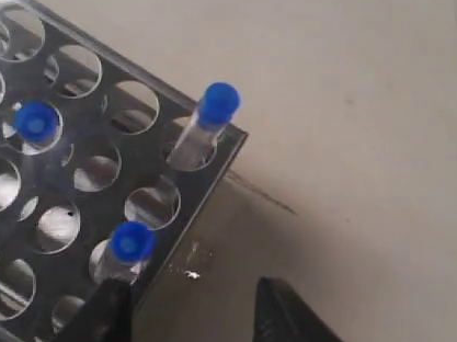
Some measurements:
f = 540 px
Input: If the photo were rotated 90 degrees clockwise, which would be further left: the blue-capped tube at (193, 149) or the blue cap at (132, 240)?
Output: The blue cap.
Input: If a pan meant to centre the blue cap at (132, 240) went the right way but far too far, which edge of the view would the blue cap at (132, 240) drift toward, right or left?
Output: Right.
